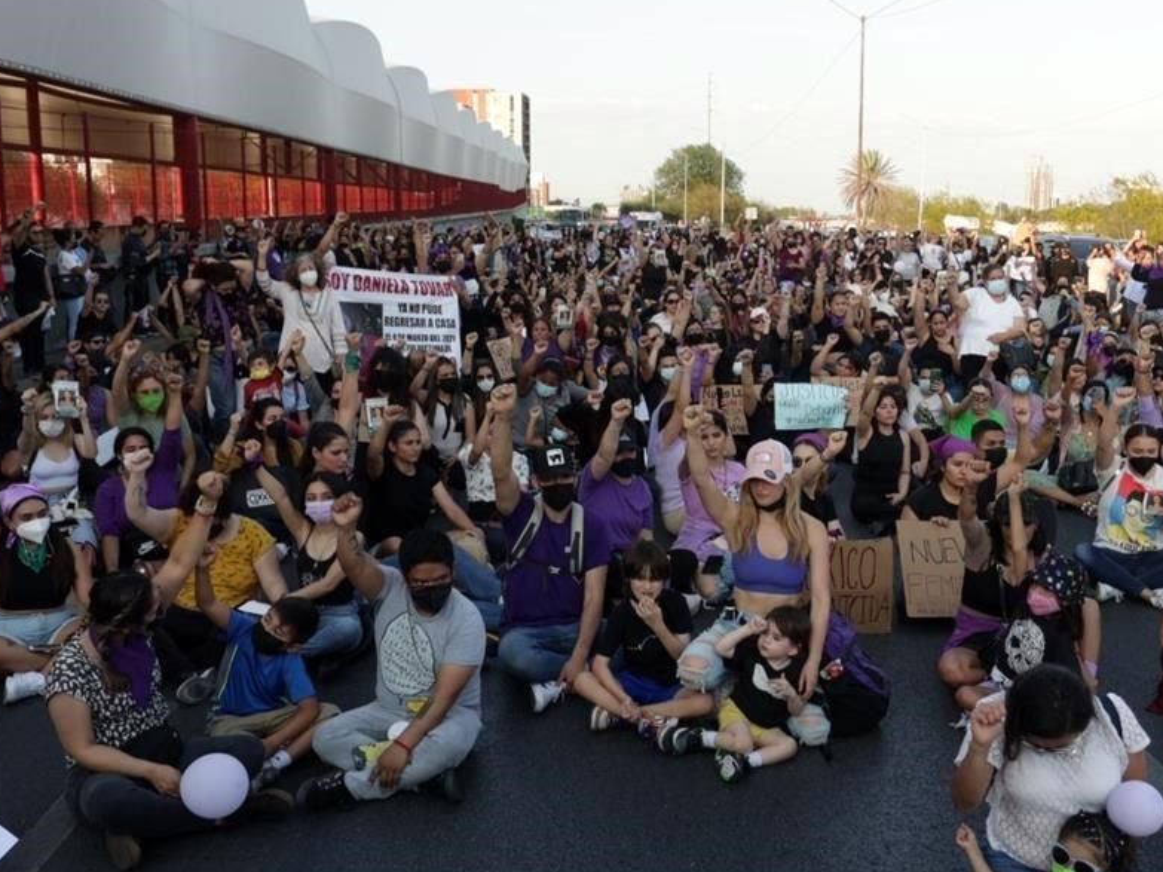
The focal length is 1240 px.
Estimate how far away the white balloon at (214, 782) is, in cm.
462.1
